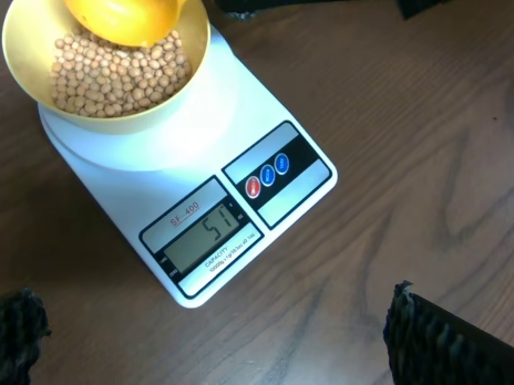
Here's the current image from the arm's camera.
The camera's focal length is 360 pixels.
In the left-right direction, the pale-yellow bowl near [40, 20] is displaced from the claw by 110 millimeters left.
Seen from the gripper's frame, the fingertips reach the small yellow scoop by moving 53 millimeters left, 70 millimeters up and 163 millimeters forward.
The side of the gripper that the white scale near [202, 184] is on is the left.
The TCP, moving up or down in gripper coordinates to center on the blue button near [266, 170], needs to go 33 millimeters down.
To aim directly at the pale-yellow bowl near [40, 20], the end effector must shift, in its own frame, up.
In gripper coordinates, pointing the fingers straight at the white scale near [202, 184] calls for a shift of 12 millimeters left and 37 millimeters down.
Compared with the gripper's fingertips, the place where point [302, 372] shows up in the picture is lower.
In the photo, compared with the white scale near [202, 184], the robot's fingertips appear lower.
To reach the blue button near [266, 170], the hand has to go right.
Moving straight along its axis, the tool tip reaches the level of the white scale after 156 millimeters.
